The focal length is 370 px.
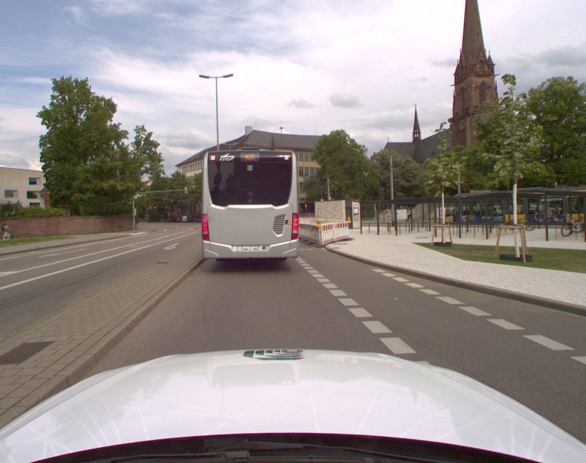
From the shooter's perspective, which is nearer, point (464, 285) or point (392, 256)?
point (464, 285)

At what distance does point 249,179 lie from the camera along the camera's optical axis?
9178mm

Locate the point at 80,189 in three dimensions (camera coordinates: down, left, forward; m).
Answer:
(-5.88, 30.31, 49.48)

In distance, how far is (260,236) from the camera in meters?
9.25

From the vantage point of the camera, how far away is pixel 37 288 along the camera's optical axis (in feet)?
26.9

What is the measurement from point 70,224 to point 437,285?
44746mm

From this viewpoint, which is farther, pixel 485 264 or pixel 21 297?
pixel 485 264

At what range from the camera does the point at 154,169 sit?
50.5 m

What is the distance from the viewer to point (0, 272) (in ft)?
38.9

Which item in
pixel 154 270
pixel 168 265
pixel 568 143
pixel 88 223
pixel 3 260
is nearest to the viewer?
pixel 154 270

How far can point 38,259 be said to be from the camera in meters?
16.2

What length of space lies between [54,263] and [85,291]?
319 inches

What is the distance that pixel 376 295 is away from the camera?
6.96 m

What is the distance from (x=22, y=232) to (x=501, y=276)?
1722 inches

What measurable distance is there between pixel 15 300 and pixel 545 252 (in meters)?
18.4

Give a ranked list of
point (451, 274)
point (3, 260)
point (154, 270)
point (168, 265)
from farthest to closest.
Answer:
point (3, 260) → point (168, 265) → point (154, 270) → point (451, 274)

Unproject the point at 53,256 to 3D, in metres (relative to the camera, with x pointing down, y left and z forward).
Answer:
(1.21, 12.00, 17.46)

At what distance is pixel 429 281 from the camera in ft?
27.6

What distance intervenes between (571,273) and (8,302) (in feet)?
40.0

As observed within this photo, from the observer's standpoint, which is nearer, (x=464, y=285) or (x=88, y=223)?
(x=464, y=285)

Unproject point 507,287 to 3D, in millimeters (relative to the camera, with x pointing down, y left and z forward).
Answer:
(1005, -3888, 7074)

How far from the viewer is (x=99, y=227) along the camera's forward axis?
4581 cm

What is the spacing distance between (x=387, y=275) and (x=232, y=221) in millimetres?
4076
